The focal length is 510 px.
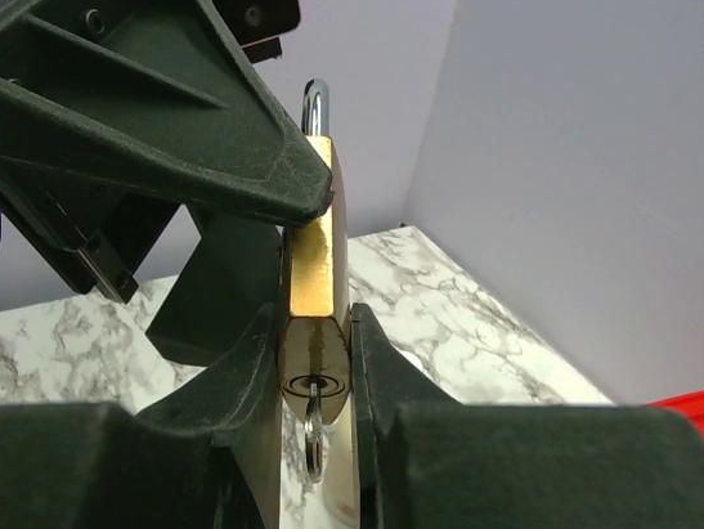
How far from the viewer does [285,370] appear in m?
0.12

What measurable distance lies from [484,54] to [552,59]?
114 mm

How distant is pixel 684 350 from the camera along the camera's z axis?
0.58 metres

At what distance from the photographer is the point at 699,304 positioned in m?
0.56

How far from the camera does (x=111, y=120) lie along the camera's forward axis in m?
0.11

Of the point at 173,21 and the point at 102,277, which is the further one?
the point at 102,277

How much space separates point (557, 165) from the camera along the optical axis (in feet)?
2.18

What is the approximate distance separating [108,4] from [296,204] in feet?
0.27

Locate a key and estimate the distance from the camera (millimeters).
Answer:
(315, 435), 131 millimeters

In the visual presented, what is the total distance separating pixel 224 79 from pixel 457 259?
77.2 cm

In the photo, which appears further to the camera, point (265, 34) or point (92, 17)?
point (265, 34)

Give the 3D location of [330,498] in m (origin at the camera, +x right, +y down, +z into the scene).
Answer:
(-0.021, 0.217, 0.472)

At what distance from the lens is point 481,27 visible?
713 mm

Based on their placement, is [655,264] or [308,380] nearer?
[308,380]

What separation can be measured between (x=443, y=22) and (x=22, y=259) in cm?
66.1

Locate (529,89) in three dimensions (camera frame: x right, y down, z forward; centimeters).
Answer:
(23.7, -23.4, 67.3)

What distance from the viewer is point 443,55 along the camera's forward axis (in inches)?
30.70

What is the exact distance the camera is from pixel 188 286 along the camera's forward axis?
0.610 ft
